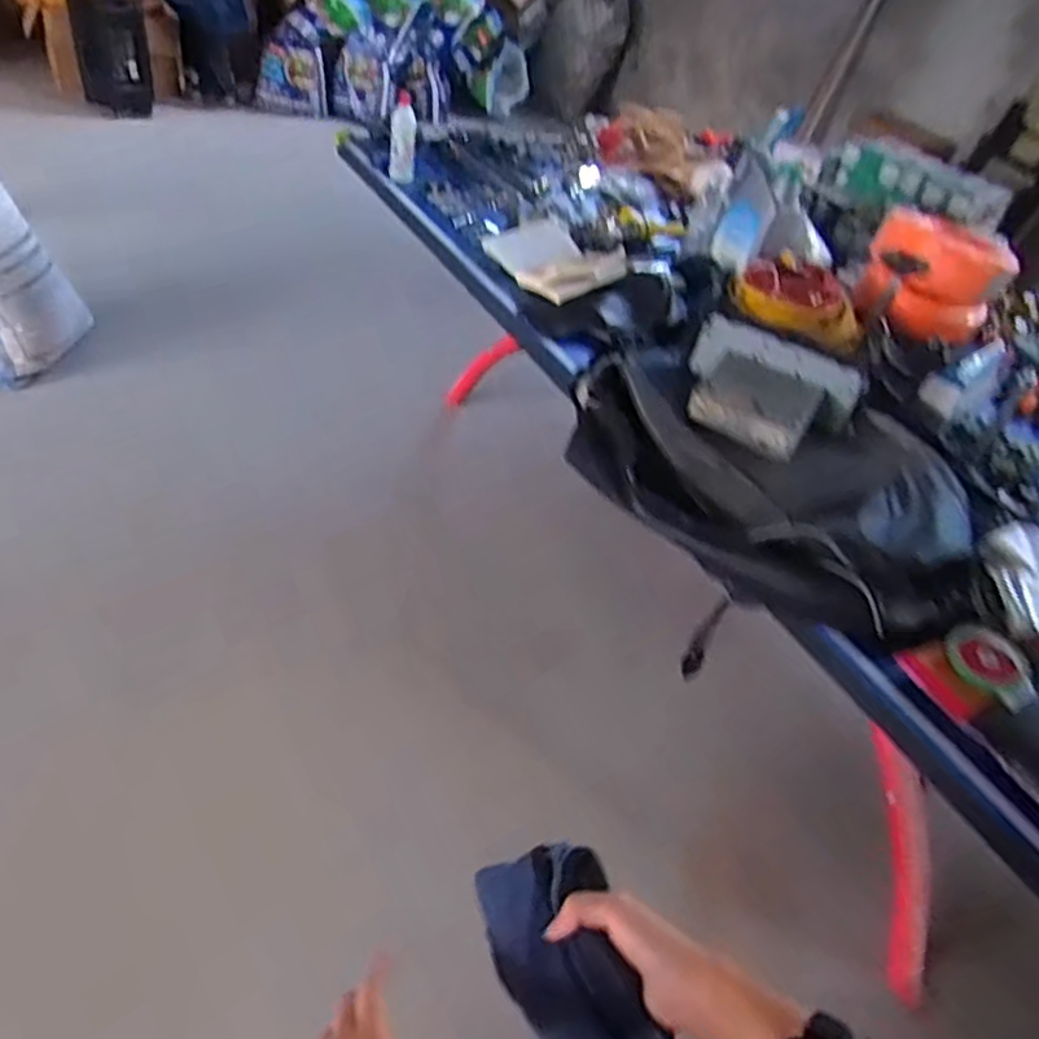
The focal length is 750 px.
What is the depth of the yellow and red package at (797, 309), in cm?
165.2
